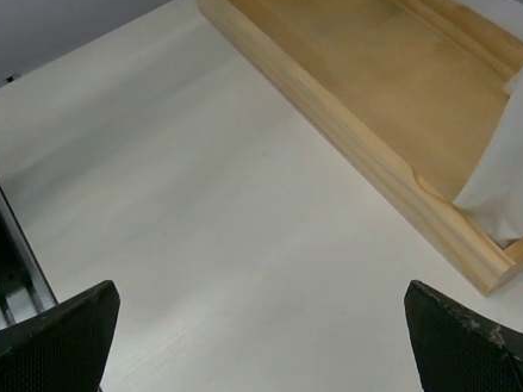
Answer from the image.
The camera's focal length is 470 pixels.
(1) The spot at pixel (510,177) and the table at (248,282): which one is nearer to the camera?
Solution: the spot at pixel (510,177)
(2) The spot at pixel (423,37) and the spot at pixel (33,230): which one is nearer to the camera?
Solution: the spot at pixel (33,230)
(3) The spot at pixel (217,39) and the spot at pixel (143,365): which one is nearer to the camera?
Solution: the spot at pixel (143,365)
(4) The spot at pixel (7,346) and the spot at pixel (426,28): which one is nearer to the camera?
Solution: the spot at pixel (7,346)
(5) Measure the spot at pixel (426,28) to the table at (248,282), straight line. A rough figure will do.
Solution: 426 mm
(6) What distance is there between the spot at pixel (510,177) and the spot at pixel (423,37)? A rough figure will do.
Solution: 349 mm
